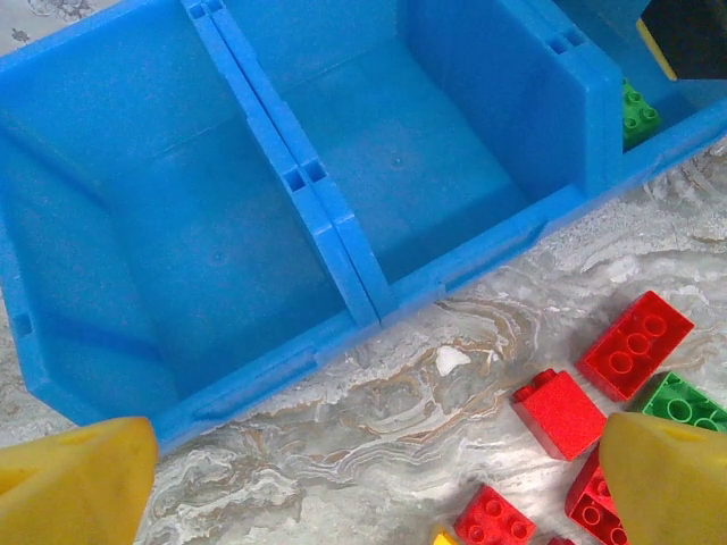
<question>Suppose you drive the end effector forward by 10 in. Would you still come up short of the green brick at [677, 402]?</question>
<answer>no</answer>
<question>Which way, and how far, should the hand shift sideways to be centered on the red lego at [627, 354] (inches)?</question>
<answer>right by 5.9 in</answer>
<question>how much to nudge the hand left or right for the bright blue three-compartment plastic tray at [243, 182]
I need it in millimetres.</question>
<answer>left by 102 mm</answer>
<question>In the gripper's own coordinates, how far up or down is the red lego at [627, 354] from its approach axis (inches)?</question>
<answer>down by 3.4 in</answer>
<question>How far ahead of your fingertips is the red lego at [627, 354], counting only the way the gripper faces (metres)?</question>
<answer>around 0.150 m</answer>
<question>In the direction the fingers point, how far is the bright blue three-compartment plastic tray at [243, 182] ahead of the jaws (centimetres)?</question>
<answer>around 27.1 cm</answer>
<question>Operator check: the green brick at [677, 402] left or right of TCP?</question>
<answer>right</answer>
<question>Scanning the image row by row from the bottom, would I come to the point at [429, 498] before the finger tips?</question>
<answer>yes</answer>
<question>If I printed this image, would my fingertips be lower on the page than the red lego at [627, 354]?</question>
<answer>yes</answer>
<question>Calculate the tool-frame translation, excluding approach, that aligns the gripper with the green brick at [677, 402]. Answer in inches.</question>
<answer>right by 6.9 in and down by 4.1 in</answer>
